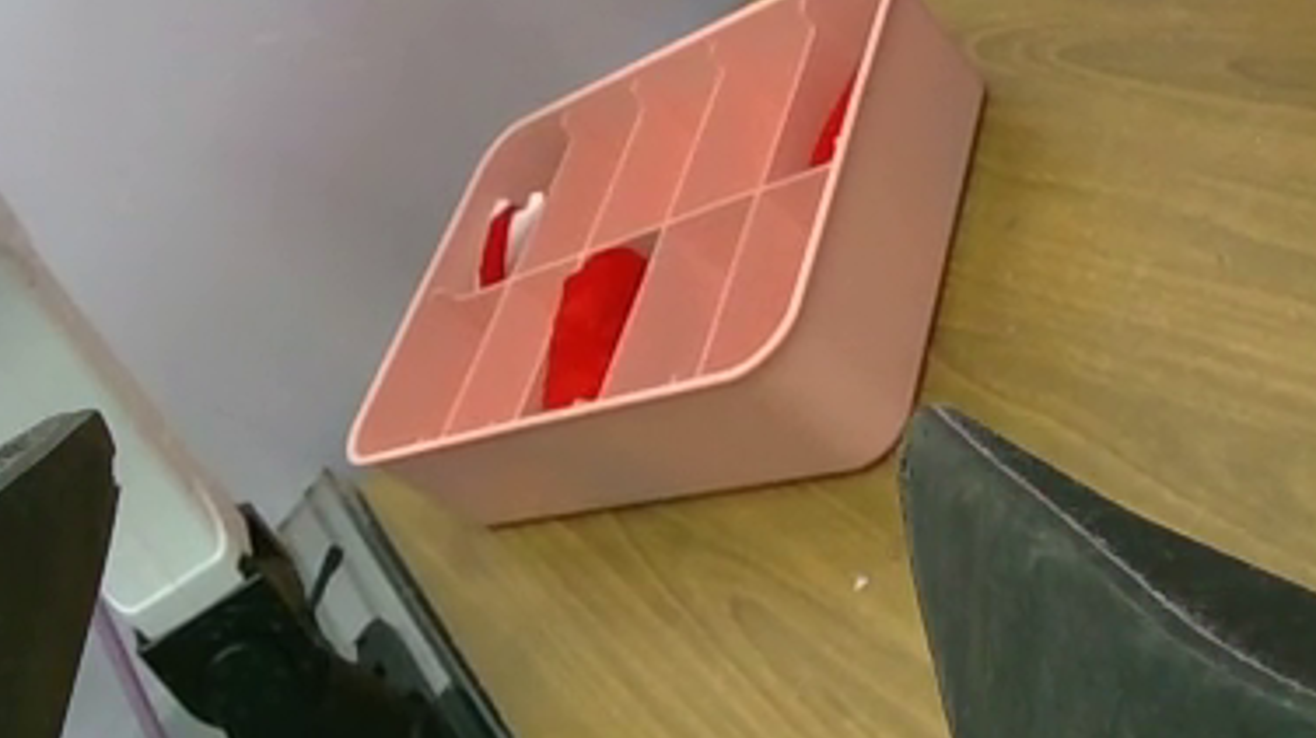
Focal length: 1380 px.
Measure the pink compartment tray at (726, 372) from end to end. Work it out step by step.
True size ≈ 33.4 cm
Edge pixels: (356, 461), (966, 156)
Apparent size = sqrt((966 - 356)^2 + (461 - 156)^2) = 682 px
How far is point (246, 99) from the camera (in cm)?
84.8
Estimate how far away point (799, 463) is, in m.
0.55
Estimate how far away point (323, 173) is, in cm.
87.7
